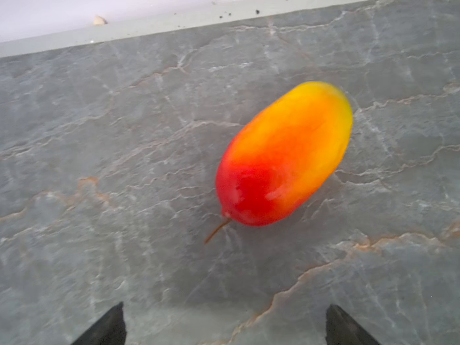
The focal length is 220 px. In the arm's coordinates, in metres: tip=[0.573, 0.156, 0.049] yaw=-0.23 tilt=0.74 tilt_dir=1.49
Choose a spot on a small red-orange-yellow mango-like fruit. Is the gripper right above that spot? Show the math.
Small red-orange-yellow mango-like fruit: at (282, 156)
Going straight down, the gripper lands at: (229, 304)
Offset right in the picture ≈ 0.028 m
Offset up in the picture ≈ 0.062 m
Picture right, in the arm's axes = (cos(yaw), sin(yaw)) = (cos(-0.23), sin(-0.23)) = (0.974, -0.228)
Picture up, in the arm's axes = (-sin(yaw), cos(yaw)) = (0.228, 0.974)
Move = offset right × picture right + offset up × picture up = 0.028 × (0.974, -0.228) + 0.062 × (0.228, 0.974) = (0.041, 0.054) m
Target = tip + move = (0.573, 0.156) + (0.041, 0.054) = (0.614, 0.210) m
Length of the move = √(0.041² + 0.054²) = 0.068 m
Lined up (within 0.02 m)? 0.068 ≥ 0.02, so no
